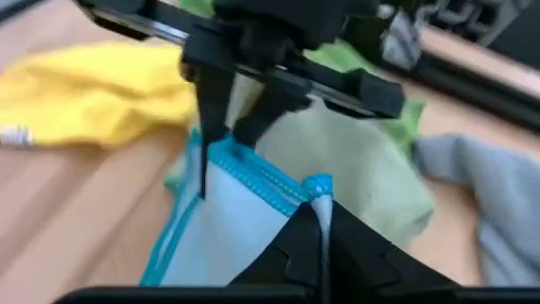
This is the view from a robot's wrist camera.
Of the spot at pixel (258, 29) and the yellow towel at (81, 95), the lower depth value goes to the spot at pixel (258, 29).
